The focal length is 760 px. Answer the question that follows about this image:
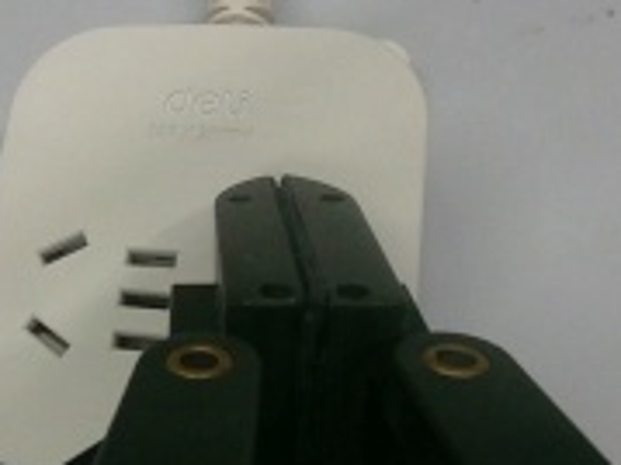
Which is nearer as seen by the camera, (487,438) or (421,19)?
(487,438)

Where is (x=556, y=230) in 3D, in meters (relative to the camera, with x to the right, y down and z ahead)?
(0.045, 0.000, 0.145)

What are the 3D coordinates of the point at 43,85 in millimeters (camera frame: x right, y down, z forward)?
(-47, -26, 129)

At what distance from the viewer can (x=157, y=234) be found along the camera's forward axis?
118mm

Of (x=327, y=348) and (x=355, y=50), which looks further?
(x=355, y=50)

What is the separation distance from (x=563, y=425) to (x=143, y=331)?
0.07 meters

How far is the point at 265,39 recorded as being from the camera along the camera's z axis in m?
0.13

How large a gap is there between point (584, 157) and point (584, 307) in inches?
1.13

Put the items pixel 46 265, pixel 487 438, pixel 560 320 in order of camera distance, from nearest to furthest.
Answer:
1. pixel 487 438
2. pixel 46 265
3. pixel 560 320

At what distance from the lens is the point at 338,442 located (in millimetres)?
84

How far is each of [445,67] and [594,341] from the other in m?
0.06

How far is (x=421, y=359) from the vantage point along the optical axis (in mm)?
78

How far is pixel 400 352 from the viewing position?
3.14 inches

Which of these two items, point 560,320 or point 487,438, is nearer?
point 487,438

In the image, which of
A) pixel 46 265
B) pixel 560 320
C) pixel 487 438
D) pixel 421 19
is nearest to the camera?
pixel 487 438

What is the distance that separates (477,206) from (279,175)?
0.151 feet

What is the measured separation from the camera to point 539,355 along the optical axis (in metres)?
0.14

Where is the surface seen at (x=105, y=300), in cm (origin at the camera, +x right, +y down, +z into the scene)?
(-3.2, 1.1, 11.5)

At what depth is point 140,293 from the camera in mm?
116

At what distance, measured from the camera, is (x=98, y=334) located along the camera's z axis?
11.4cm

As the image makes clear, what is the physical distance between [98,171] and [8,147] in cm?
1.8

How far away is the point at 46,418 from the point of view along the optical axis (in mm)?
110

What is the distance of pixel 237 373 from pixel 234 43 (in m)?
0.07
